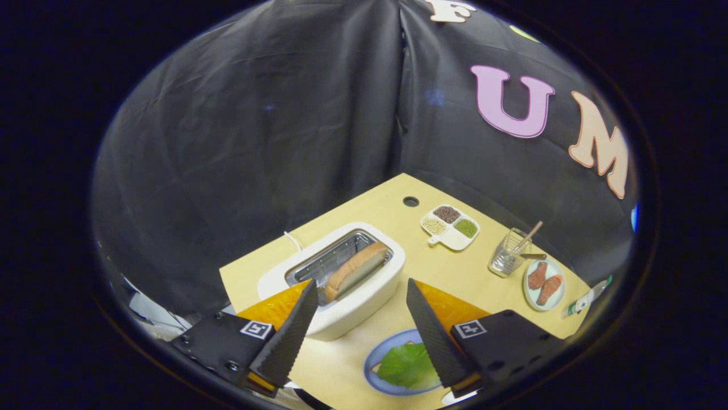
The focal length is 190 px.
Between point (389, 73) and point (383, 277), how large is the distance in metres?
0.787

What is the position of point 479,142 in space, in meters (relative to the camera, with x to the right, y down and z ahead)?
(0.391, -0.284, 0.536)

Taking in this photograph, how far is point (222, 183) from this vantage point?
0.462 m

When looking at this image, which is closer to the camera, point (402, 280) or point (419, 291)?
point (419, 291)

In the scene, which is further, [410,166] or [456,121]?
[410,166]

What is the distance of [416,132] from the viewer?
69.3 centimetres

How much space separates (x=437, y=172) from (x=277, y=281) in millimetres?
750

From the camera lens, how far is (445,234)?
0.469 meters

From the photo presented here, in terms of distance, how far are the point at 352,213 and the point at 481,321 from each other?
50.2 cm

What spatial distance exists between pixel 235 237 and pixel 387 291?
0.652 metres

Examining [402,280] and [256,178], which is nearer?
[402,280]

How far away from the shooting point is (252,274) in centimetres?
36.6

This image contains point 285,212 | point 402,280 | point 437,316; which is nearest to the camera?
point 437,316

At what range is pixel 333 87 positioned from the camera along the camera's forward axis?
1.641 ft

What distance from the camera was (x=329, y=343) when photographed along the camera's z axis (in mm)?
258

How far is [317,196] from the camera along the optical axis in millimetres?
735

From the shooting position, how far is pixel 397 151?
804 millimetres

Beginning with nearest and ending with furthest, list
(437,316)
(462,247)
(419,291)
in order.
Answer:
1. (437,316)
2. (419,291)
3. (462,247)

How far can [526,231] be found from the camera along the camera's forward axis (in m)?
0.523

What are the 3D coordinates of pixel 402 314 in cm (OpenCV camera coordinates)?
(6.6, 23.3, 31.7)

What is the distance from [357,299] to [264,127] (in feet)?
1.936

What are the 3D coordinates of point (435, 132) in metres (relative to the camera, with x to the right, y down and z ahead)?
(0.267, -0.365, 0.651)

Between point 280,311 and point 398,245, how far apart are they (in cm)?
19.7
